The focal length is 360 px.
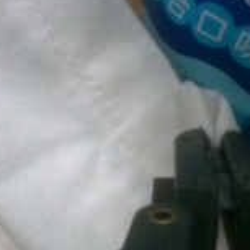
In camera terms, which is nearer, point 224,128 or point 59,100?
point 224,128

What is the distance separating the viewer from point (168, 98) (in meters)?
0.128

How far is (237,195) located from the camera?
0.076 meters

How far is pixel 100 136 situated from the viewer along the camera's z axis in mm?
134

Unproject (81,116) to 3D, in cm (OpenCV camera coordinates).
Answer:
(-1.6, -0.3, 13.6)

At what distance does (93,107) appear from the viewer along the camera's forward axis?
0.444 feet

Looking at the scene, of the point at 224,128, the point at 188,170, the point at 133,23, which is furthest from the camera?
the point at 133,23

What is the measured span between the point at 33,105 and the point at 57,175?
28 mm

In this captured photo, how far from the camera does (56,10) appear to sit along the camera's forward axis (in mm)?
131

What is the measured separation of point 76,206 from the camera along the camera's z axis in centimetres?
12.7

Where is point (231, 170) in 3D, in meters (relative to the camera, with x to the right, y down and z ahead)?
(0.026, 0.011, 0.084)

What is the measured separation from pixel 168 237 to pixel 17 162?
0.279 feet

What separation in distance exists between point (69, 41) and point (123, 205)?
2.39 inches

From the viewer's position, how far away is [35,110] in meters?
0.137

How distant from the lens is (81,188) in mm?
129

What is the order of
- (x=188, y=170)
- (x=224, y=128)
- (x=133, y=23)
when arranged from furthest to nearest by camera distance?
(x=133, y=23), (x=224, y=128), (x=188, y=170)

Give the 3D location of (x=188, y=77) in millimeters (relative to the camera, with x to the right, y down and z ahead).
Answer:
(23, -17, 128)

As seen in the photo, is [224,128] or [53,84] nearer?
[224,128]

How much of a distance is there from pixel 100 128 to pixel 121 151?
0.012 metres

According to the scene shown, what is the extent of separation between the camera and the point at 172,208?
7.3 centimetres

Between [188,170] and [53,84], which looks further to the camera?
[53,84]

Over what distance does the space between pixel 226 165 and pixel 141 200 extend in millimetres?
41
